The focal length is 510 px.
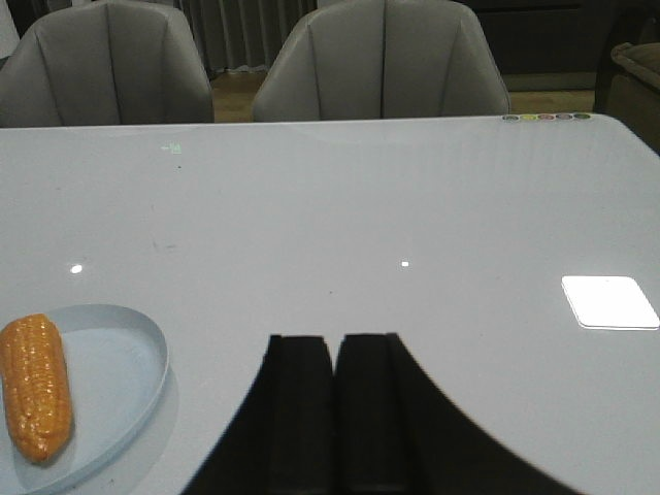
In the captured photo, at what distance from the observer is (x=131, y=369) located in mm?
417

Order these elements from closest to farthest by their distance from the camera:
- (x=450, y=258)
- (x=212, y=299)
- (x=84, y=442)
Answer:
(x=84, y=442), (x=212, y=299), (x=450, y=258)

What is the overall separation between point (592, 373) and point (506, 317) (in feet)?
0.26

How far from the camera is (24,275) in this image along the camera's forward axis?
0.54 m

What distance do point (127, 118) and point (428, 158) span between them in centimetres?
78.9

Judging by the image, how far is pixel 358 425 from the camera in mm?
84

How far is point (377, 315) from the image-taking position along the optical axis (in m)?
0.45

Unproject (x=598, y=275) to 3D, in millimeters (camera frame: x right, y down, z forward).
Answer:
(257, 38, 484)

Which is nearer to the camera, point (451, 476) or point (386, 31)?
point (451, 476)

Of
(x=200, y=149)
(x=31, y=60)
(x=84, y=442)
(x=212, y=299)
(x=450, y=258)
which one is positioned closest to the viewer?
(x=84, y=442)

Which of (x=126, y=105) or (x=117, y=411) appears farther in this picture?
(x=126, y=105)

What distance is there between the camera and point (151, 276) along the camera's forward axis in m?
0.53

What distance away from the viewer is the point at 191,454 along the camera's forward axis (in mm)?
350

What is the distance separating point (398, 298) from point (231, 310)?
0.511 feet

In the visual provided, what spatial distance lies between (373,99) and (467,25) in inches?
8.46

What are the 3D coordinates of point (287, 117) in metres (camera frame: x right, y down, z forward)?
(-0.076, -0.228, 0.978)

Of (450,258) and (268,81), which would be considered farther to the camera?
(268,81)

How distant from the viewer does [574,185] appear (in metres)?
0.63

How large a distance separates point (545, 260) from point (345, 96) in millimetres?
611

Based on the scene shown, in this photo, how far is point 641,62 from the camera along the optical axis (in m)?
1.37

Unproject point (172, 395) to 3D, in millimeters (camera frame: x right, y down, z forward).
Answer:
(-119, 123, 394)

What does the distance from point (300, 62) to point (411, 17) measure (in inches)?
8.79

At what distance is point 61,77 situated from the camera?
113.2 cm
